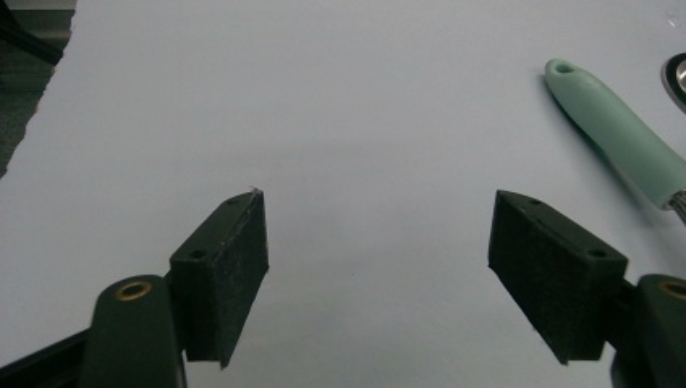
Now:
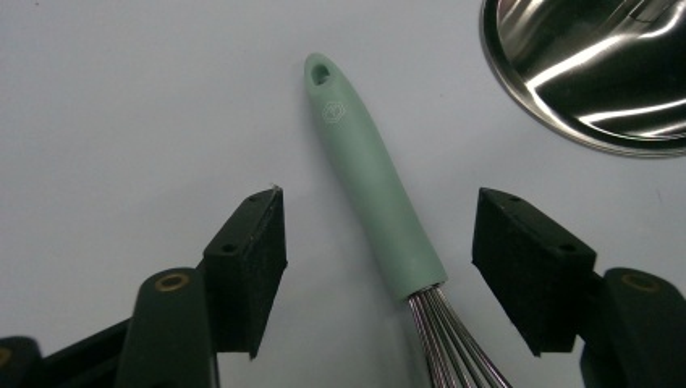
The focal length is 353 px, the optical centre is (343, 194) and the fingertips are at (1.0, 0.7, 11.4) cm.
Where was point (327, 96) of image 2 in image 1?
[577, 77]
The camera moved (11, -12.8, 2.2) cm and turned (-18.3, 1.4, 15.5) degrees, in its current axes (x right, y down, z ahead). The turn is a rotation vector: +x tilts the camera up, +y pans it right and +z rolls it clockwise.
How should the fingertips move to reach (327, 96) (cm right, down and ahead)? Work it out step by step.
In image 1: (577, 77)
Lens distortion: small
Without the rotation = (577, 77) rotated by (18.3, -1.4, -15.5) degrees = (549, -139)
Parallax in y = -139 - 96 = -235 px
Pixels from centre = -139 - 194 = -333 px
Depth = (focal length * move down - pixels from centre * move ahead) / parallax = (353 * (-12.8) - (-333) * 2.2) / (-235) = (-4518.4 - (-732.6)) / (-235) = -3785.8 / (-235) = 16.1 cm
Right of the camera = (x - centre x) * depth / focal length = (327 - 343) * 16.1 / 353 = -0.7 cm
Down from the camera = (y - centre y) * depth / focal length = (96 - 194) * 16.1 / 353 = -4.5 cm
From the fingertips = (right, down, depth) - fingertips = (-0.7, -4.5, 16.1) - (1.0, 0.7, 11.4) = (-1.7, -5.2, 4.7) cm
Between the fingers? no
